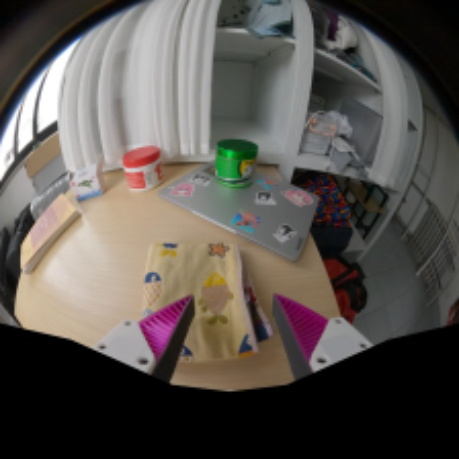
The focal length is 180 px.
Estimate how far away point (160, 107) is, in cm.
32.7
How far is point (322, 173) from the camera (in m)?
0.798
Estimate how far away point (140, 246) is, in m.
0.278
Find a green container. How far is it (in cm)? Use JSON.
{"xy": [234, 158], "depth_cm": 33.9}
